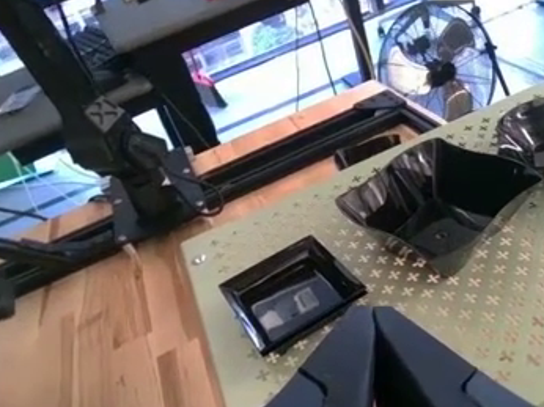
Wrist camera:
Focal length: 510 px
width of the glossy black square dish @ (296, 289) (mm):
63
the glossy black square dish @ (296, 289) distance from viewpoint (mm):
282
